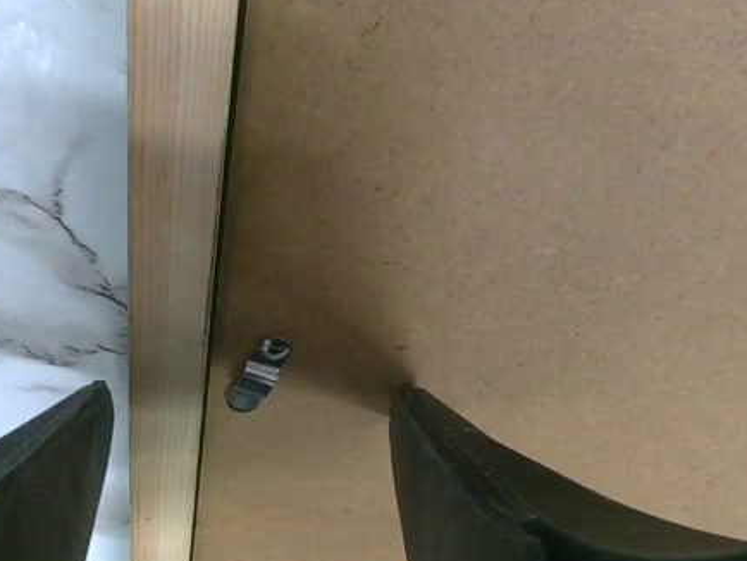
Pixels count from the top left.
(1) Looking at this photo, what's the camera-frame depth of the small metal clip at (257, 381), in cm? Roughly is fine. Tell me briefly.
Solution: 15 centimetres from the camera.
